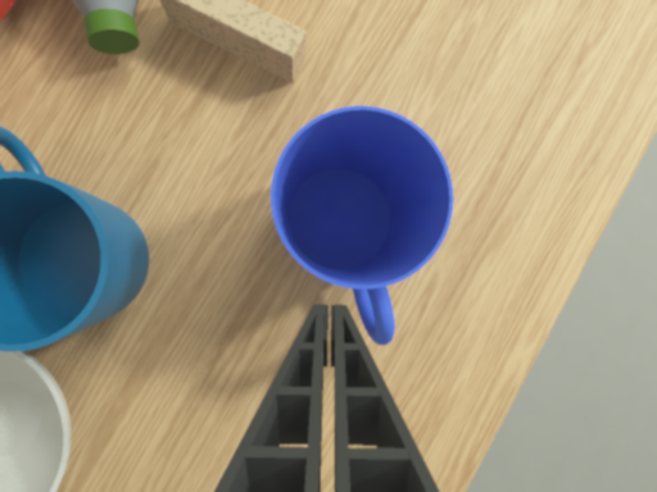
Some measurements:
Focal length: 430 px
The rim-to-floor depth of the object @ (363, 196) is 0.106 m.
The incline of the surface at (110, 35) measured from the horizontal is 88 deg.
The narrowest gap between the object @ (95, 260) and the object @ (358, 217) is 0.087 m.
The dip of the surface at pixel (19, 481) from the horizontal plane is 42 deg.
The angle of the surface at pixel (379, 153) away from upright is 2 deg.
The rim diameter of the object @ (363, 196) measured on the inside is 0.081 m.
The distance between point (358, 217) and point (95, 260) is 0.179 m.
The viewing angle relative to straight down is 5 deg.
